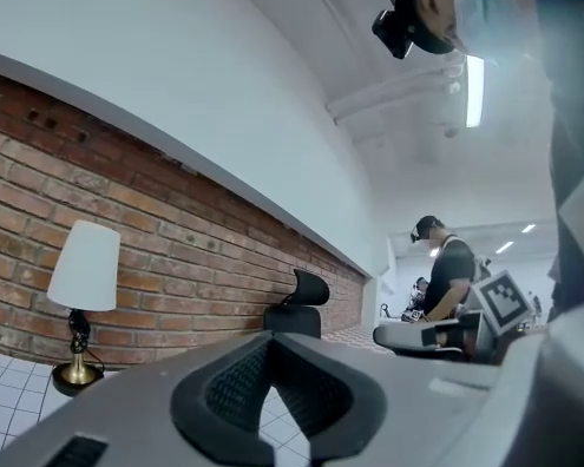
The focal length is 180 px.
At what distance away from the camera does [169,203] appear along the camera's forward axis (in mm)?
504

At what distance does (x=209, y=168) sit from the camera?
541 mm

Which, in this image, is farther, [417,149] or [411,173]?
[411,173]

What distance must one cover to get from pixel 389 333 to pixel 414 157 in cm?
321.4

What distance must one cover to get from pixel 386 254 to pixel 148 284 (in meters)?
2.895

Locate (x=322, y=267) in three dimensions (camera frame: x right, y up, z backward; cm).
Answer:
(24.5, -26.4, -139.8)

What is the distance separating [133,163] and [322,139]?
4.240 ft

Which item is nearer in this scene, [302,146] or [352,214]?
[302,146]

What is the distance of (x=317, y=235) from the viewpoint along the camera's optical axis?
108.2cm

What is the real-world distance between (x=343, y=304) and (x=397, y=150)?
7.628 ft

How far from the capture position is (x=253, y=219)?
32.47 inches

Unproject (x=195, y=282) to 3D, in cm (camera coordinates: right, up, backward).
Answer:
(-33.6, -17.1, -54.9)

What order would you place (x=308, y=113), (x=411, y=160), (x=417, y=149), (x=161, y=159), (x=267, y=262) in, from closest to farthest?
(x=161, y=159) → (x=267, y=262) → (x=308, y=113) → (x=417, y=149) → (x=411, y=160)

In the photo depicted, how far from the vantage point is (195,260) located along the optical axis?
1.844 feet

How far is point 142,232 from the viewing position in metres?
0.423

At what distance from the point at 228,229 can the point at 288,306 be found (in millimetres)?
476

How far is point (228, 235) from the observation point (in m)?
0.698

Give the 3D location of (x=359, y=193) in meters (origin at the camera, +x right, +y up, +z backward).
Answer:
(0.814, 0.478, -2.119)

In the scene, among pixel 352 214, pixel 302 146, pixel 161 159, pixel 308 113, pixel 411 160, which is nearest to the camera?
pixel 161 159

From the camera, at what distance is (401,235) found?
8.881 feet

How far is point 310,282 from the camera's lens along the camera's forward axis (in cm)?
85.1

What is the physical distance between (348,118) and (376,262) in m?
1.992

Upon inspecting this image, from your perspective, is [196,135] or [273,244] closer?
[196,135]
